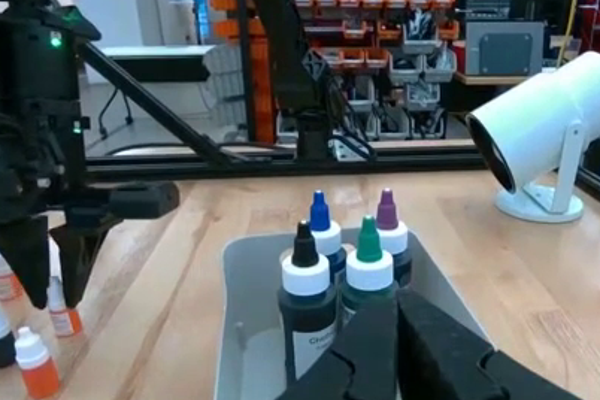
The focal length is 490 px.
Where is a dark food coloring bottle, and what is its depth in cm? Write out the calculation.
Location: (306, 294)
Opposite edges: (279, 304), (335, 299)
Span in the image = sqrt((335 - 279)^2 + (304 - 299)^2) = 56 px
True span: about 3.2 cm
Depth = focal length * true span / span in the image = 490 * 3.2 / 56 = 28.0 cm
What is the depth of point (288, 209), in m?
0.608
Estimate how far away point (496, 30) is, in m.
2.142
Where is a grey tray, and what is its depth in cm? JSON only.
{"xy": [250, 376], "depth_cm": 33.1}
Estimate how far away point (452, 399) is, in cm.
6.6
